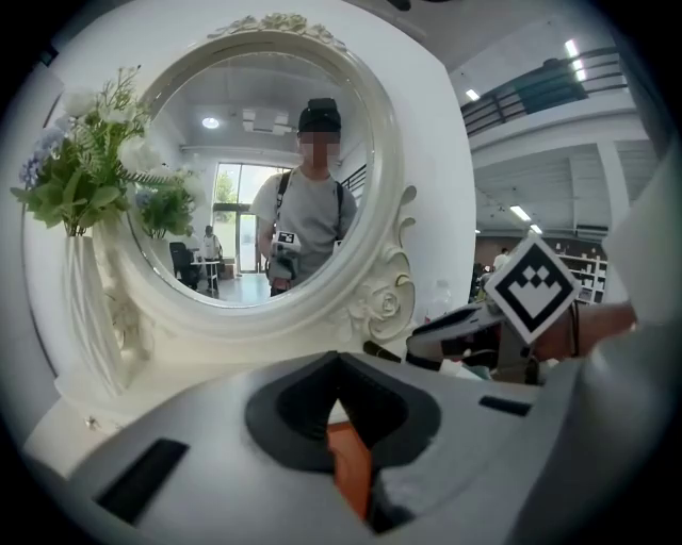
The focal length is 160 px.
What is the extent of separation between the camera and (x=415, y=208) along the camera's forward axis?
33.4 cm

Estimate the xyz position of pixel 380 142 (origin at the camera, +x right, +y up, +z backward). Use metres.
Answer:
(0.078, 0.242, -0.244)

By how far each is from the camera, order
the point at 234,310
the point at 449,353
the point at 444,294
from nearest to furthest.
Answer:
the point at 449,353, the point at 234,310, the point at 444,294

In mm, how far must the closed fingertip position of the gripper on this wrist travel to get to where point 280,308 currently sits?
147

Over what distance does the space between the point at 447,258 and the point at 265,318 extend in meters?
0.464

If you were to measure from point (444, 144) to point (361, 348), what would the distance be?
2.000 ft

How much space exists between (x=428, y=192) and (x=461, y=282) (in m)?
0.314

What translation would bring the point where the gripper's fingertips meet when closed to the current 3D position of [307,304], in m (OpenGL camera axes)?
(-0.054, 0.005, -0.121)

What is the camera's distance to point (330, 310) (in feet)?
0.820

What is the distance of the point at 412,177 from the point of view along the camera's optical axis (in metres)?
0.321

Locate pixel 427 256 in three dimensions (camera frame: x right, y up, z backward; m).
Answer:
(0.221, 0.041, -0.369)

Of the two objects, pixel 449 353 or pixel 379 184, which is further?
pixel 379 184

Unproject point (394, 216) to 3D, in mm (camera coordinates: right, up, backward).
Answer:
(98, 98, -264)

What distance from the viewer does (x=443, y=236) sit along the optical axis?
38.8 centimetres

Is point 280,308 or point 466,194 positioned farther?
point 466,194

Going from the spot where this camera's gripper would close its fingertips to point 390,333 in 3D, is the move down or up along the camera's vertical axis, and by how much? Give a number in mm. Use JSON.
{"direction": "down", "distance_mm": 74}

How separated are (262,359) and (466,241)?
0.628 meters

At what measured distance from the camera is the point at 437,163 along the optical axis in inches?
13.84

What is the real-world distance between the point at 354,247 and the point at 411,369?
0.646 feet

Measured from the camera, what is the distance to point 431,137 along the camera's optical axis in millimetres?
332

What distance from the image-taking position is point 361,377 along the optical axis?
7.7 cm

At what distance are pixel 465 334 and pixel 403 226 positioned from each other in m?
0.213

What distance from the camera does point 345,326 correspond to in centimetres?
27.6

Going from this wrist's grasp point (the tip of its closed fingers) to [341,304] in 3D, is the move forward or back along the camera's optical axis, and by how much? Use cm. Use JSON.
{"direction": "forward", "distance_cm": 15.3}

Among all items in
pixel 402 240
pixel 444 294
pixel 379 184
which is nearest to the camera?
pixel 379 184

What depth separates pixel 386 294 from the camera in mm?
278

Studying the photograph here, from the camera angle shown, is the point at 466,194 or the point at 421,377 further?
the point at 466,194
